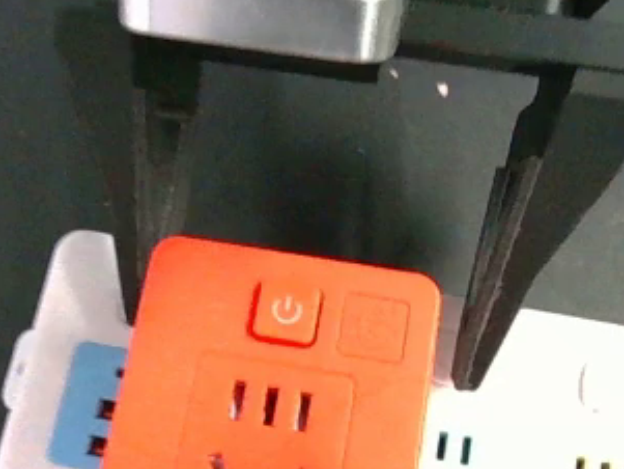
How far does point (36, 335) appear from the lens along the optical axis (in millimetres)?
220

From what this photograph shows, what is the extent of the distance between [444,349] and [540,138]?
0.206 feet

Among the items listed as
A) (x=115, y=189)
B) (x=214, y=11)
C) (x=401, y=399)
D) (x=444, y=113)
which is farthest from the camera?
(x=444, y=113)

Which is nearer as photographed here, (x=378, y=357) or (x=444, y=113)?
(x=378, y=357)

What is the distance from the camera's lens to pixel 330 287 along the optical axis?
6.42 inches

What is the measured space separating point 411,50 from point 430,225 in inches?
3.98

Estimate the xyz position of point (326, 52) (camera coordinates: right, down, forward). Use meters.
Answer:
(0.002, -0.026, 0.122)

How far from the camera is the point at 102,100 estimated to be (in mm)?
178

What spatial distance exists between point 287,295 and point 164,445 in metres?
0.037

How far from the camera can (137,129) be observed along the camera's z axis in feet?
0.594

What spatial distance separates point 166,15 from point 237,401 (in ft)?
0.237

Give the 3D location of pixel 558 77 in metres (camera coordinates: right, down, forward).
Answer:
(0.050, -0.031, 0.174)

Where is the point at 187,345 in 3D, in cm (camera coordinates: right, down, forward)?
(-2.4, 2.2, 15.8)

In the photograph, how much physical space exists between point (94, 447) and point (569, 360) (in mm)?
129

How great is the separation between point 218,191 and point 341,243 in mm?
44

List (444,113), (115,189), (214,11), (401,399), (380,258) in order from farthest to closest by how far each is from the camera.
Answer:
(444,113)
(380,258)
(115,189)
(401,399)
(214,11)

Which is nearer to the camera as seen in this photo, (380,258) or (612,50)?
(612,50)

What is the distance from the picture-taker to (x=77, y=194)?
26.7 centimetres

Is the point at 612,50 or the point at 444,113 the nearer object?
the point at 612,50

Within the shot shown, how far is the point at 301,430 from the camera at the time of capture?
5.99 inches

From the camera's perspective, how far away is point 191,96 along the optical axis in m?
0.187

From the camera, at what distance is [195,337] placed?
158 mm

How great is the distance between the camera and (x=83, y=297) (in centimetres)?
22.4
